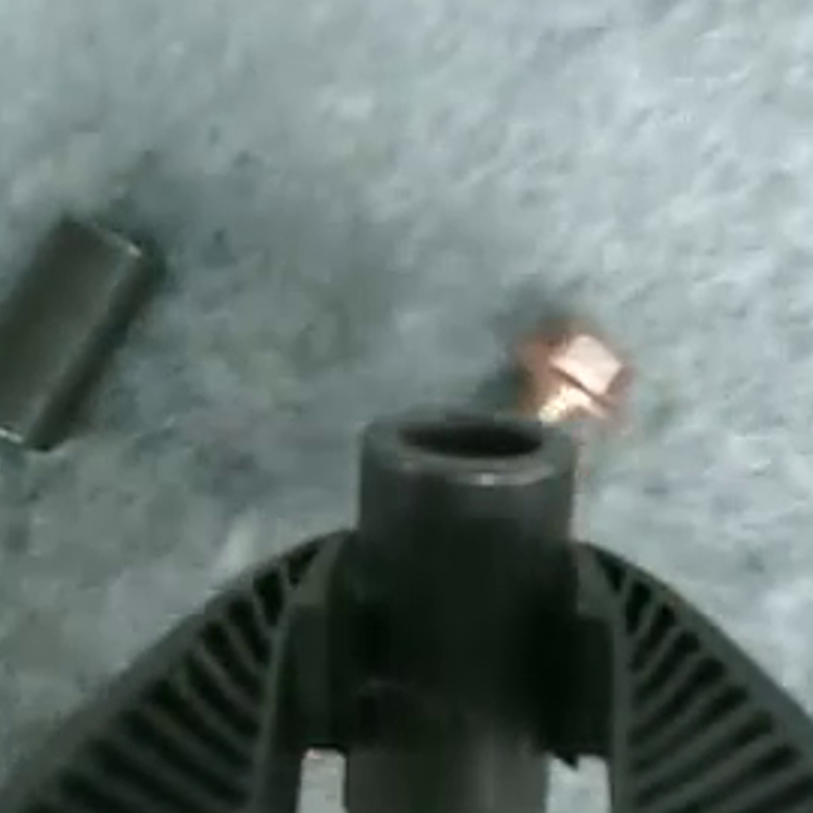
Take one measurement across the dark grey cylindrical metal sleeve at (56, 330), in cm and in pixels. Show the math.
Real size ≈ 1.8 cm
Edge pixels: (4, 299), (107, 361)
Apparent size = √((107 − 4)² + (361 − 299)²) = 120 px
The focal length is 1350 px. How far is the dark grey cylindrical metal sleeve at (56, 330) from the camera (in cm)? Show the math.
Depth = focal length × real size / apparent size = 1350 × 1.8 / 120 = 20.2 cm
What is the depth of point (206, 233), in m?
0.22
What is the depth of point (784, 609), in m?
0.19
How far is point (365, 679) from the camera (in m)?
0.12
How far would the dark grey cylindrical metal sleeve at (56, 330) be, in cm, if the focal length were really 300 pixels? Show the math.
Depth = focal length × real size / apparent size = 300 × 1.8 / 120 = 4.5 cm
